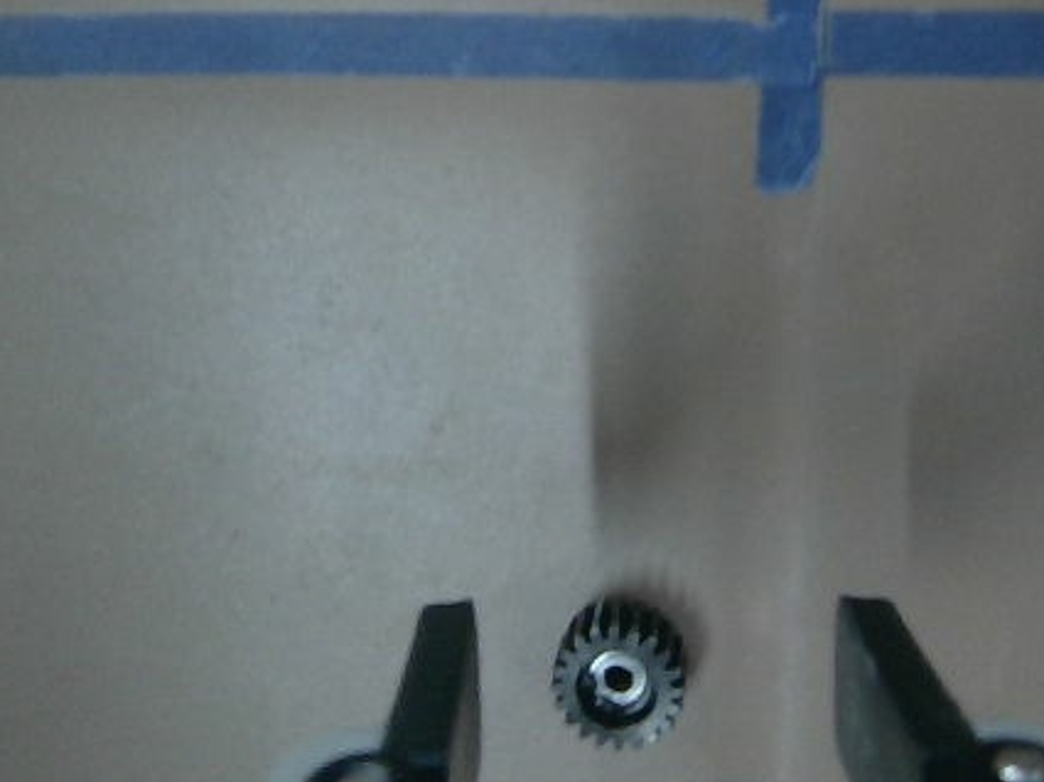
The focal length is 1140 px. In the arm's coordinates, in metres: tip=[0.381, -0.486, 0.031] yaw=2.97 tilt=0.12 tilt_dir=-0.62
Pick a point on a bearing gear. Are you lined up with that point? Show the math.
Bearing gear: pixel (622, 652)
Where the gripper would land: (662, 586)
Error right in the picture ≈ -0.006 m
Error up in the picture ≈ -0.009 m
Picture right, in the arm's axes = (cos(yaw), sin(yaw)) = (cos(2.97), sin(2.97)) = (-0.985, 0.171)
Picture up, in the arm's axes = (-sin(yaw), cos(yaw)) = (-0.171, -0.985)
Move = error right × picture right + error up × picture up = -0.006 × (-0.985, 0.171) + (-0.009) × (-0.171, -0.985) = (0.007, 0.008) m
Goal = tip + move = (0.381, -0.486) + (0.007, 0.008) = (0.388, -0.478) m
Distance to move = √(0.007² + 0.008²) = 0.011 m
Lined up (within 0.02 m)? 0.011 < 0.02, so yes
